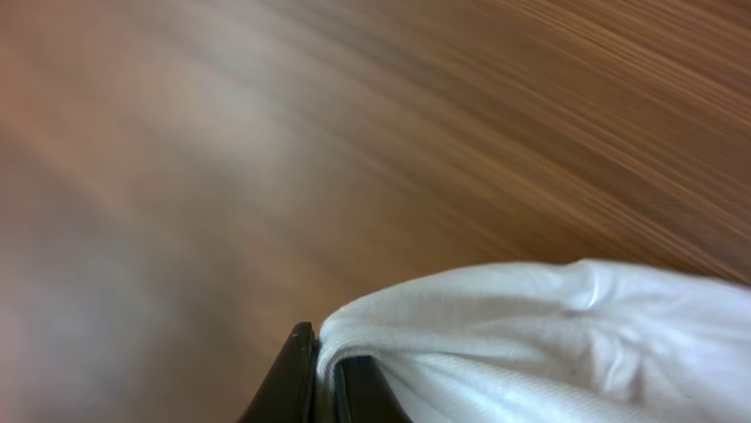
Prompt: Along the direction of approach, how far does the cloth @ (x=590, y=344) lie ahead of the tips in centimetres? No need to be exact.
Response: 6 cm

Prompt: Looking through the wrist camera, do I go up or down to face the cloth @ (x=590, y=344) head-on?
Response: down

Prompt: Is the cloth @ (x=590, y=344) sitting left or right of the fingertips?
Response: right

